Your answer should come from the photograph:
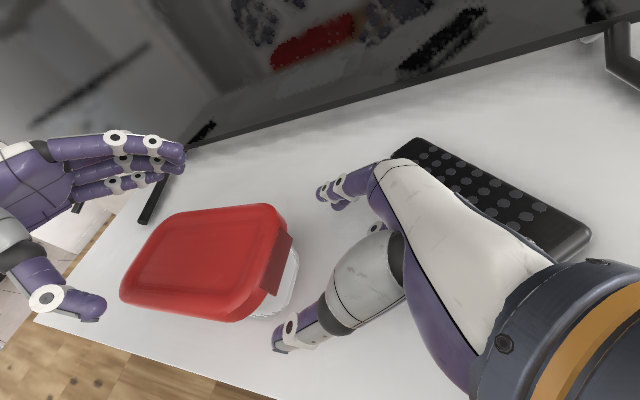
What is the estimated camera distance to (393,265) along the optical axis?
94 mm

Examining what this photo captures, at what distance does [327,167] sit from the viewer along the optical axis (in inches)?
12.82

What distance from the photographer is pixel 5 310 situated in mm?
2253

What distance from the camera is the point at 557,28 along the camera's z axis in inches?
8.84

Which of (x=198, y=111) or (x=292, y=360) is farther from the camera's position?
(x=198, y=111)

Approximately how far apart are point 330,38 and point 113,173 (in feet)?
0.829

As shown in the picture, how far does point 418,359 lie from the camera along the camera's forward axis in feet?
0.543

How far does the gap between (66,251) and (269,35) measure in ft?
10.088

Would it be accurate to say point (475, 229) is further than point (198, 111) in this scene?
No

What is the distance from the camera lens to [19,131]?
1.761 ft

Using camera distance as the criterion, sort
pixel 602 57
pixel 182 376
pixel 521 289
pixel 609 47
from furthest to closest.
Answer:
pixel 182 376
pixel 602 57
pixel 609 47
pixel 521 289

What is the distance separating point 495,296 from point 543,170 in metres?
0.205

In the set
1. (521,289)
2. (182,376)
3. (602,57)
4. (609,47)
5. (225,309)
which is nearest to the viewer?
(521,289)

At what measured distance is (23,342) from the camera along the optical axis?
1813 mm

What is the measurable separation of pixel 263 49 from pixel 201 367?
0.333 meters

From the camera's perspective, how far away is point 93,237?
2.409 metres

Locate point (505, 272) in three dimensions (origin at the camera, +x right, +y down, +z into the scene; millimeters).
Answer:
(48, 19, 66)

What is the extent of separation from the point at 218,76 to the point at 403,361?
0.367 meters

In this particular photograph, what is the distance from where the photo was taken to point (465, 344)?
63 millimetres

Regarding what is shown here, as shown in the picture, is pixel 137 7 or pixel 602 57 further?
pixel 137 7

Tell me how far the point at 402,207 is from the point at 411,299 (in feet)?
0.116

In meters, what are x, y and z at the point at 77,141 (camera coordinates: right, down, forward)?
(-0.185, -0.045, 0.193)

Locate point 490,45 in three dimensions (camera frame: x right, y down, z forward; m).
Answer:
(0.164, -0.149, 0.245)
